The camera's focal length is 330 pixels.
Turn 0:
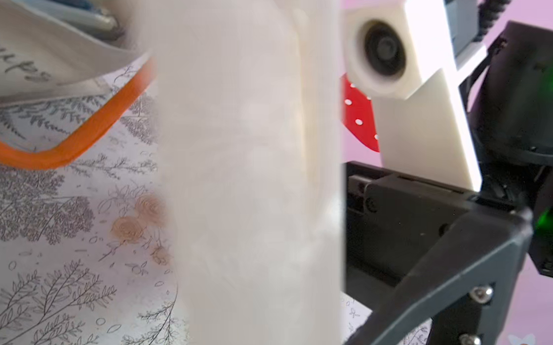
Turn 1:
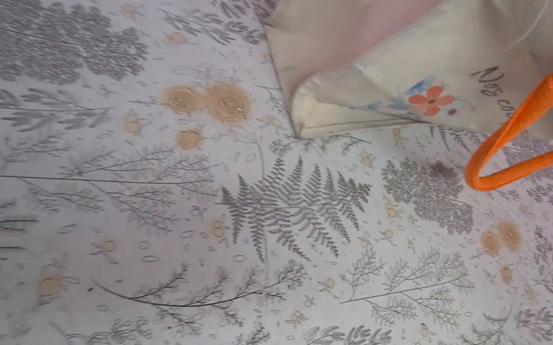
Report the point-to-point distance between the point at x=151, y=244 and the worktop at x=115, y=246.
0.9 inches
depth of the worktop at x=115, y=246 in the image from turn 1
10.2 inches
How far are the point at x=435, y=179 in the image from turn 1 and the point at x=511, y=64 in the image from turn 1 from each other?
6.6 inches
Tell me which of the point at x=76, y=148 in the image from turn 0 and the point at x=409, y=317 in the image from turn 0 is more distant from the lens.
The point at x=76, y=148 in the image from turn 0
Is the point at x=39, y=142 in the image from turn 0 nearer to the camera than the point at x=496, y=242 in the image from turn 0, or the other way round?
The point at x=496, y=242 in the image from turn 0
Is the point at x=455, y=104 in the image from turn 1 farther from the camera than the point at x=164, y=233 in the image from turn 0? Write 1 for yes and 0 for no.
0
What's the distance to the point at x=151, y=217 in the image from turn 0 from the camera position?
14.7 inches
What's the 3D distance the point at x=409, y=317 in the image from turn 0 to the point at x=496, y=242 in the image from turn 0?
1.5 inches
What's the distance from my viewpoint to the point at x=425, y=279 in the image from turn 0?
3.9 inches
